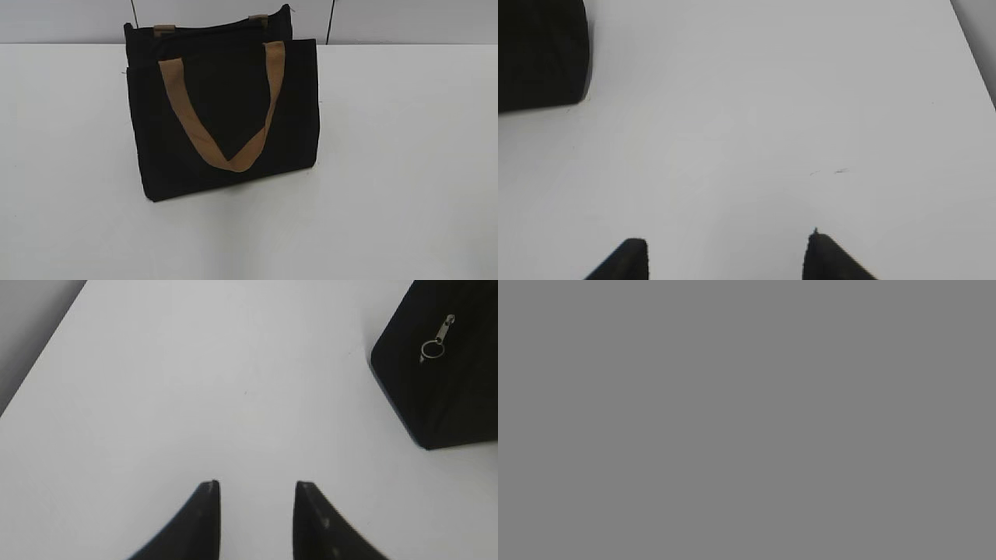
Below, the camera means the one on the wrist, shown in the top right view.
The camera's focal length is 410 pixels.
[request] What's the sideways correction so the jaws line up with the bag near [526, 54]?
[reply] 18.0 cm left
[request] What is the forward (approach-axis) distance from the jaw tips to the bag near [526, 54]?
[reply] approx. 30.1 cm
